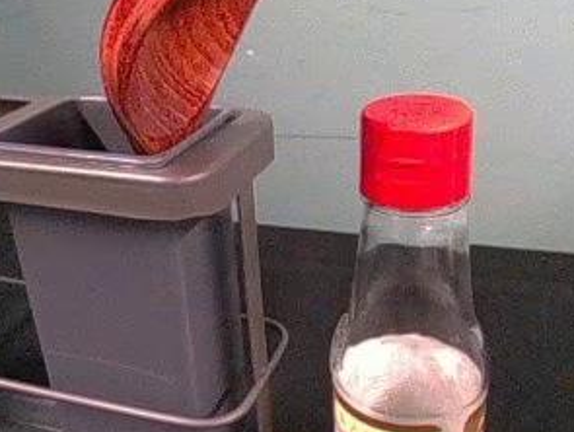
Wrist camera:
(1) Range to the point at (491, 252)?
Solution: It's roughly 0.479 m from the lens.
(2) Distance of the point at (388, 115) from the lens?
Solution: It's 0.185 m away.
(3) Check if the point at (37, 366) is closer to camera than the point at (473, 78).
Solution: Yes.
(4) Tell me the distance between the camera and the point at (228, 230).
Solution: It's roughly 0.229 m from the lens.
(5) Estimate depth: the point at (283, 394).
Solution: I'd estimate 0.369 m.
